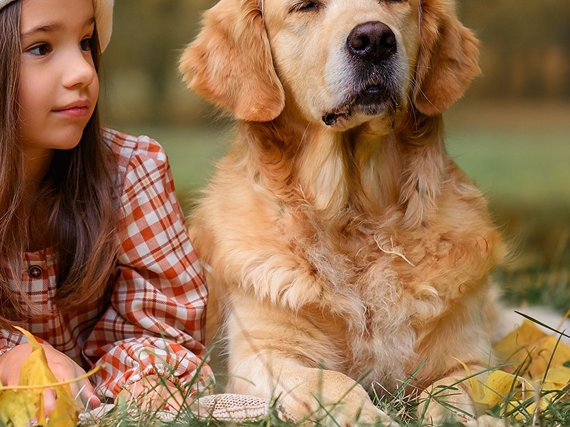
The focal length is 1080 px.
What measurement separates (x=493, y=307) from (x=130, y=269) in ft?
3.25

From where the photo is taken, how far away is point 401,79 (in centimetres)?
270

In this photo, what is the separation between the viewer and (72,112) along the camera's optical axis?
2.60 m

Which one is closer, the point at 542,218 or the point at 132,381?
the point at 132,381

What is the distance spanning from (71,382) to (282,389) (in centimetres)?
55

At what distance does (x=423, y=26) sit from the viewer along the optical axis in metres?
2.94

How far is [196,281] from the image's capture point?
9.47 feet

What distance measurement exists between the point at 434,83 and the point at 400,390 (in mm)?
824

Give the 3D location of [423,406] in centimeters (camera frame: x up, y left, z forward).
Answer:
(-43, -30, 250)

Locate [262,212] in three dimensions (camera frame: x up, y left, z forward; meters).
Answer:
(0.00, 0.06, 2.81)

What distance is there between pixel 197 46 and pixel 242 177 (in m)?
0.39

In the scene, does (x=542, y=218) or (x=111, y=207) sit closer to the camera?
(x=111, y=207)

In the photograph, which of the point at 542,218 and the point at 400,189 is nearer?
the point at 400,189

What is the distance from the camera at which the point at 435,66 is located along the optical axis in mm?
2941

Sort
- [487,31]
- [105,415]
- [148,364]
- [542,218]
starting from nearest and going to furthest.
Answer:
[105,415] < [148,364] < [542,218] < [487,31]

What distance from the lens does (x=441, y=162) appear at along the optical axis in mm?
2854

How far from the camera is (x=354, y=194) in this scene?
2.79 meters

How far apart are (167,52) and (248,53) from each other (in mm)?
17775

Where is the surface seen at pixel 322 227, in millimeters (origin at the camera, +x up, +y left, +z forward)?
(-34, -92, 2765)

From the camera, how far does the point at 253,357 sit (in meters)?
2.63

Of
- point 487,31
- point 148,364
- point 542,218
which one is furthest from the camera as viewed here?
point 487,31

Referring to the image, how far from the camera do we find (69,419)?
2.04m

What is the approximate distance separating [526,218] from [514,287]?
8.08 ft
